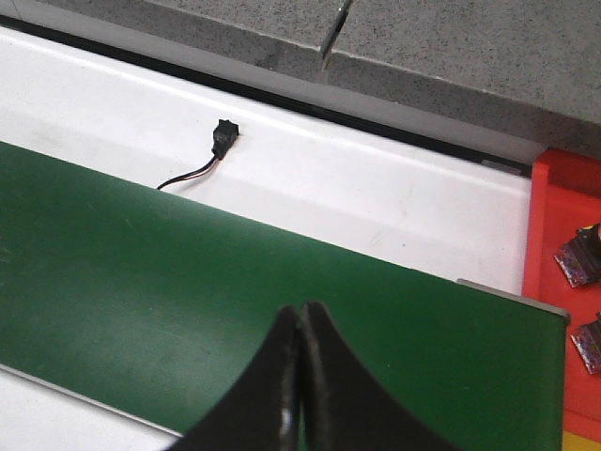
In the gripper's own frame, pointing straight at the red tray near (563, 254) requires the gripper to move down.
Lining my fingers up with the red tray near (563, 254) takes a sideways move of 225 millimeters to the right.
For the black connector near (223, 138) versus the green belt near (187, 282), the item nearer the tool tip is the green belt.
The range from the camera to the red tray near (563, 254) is 395 millimeters.
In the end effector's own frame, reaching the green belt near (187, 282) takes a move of 77 millimeters to the left, 81 millimeters down and 179 millimeters forward.
